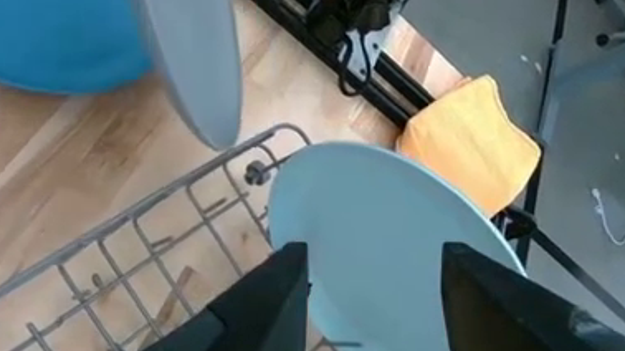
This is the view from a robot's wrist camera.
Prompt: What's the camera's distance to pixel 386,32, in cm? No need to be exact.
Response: 73

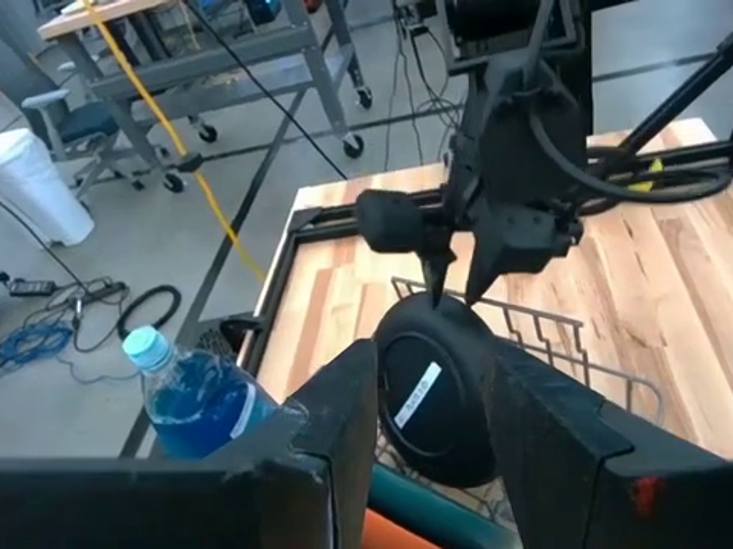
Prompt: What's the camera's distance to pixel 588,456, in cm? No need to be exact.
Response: 6

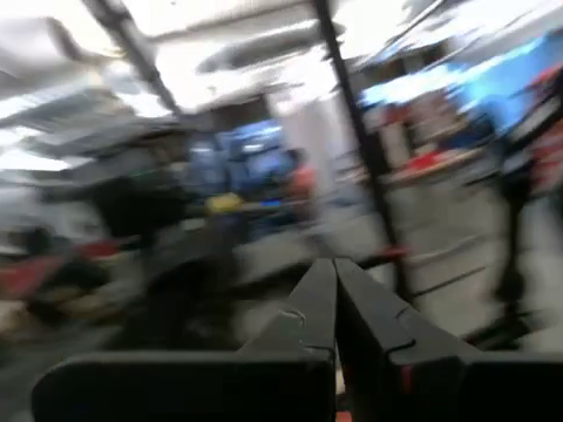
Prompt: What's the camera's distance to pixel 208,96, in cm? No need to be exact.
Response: 491

